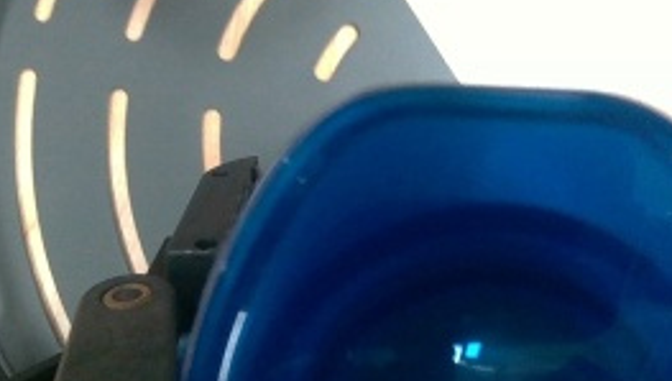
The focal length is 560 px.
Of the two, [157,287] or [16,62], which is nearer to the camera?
[157,287]

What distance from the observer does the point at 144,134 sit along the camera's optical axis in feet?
0.74

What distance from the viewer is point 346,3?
22.6 cm

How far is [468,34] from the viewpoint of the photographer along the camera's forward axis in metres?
0.23

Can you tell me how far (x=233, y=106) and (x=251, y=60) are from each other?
0.066 feet

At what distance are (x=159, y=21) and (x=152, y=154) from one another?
0.182 feet

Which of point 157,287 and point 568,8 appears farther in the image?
point 568,8

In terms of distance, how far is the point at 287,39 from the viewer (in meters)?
0.23

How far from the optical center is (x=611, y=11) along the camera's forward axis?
0.23m

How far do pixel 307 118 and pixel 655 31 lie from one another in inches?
5.64

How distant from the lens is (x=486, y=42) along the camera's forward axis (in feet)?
0.74

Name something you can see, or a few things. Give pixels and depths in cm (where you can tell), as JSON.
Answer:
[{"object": "blue lid", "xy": [494, 303]}, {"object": "dark grey slotted tray", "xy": [21, 47], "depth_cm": 22.6}]

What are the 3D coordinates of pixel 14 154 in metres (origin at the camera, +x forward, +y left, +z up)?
(0.227, 0.136, 0.015)

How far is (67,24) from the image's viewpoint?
22.6cm

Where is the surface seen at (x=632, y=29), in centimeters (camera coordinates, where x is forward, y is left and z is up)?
(22.7, -11.8, 6.5)

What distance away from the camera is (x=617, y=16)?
0.744 feet

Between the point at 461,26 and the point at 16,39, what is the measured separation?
18.6 centimetres

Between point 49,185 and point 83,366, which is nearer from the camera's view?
point 83,366
